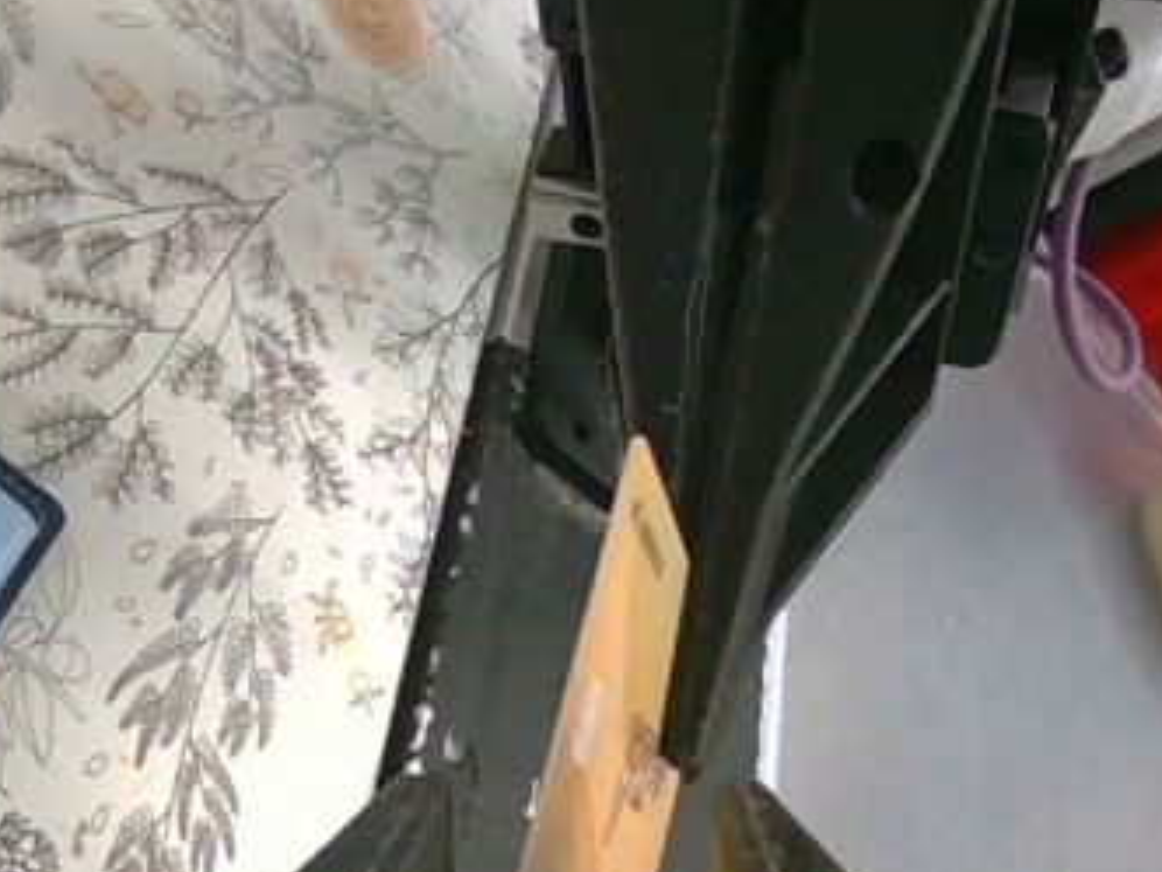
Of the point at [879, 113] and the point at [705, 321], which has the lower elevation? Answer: The point at [705, 321].
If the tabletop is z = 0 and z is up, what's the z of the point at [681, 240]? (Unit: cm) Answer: 15.8 cm.
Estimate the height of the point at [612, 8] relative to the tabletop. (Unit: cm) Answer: 16.6 cm.
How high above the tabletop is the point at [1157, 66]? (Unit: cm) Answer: 17.3 cm.
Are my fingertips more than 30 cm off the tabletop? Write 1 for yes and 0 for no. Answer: 0.
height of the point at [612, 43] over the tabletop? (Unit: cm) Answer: 16.3 cm.
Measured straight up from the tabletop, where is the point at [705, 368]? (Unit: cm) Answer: 15.3 cm.
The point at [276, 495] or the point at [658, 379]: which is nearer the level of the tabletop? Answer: The point at [276, 495].
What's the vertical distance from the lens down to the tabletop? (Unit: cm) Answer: 24.4 cm.
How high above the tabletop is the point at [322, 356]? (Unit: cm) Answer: 0.0 cm.
